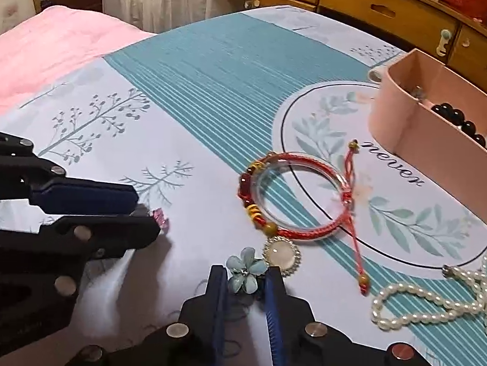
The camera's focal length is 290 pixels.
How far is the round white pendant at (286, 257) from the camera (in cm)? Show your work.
Physical size ≈ 2.1 cm
Edge pixels: (265, 242), (298, 266)
Apparent size = √((298 − 265)² + (266 − 242)²) = 41 px
Depth = focal length × physical size / apparent size = 290 × 2.1 / 41 = 14.9 cm
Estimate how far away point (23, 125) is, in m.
0.221
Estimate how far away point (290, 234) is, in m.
0.150
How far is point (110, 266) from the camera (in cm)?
13.7
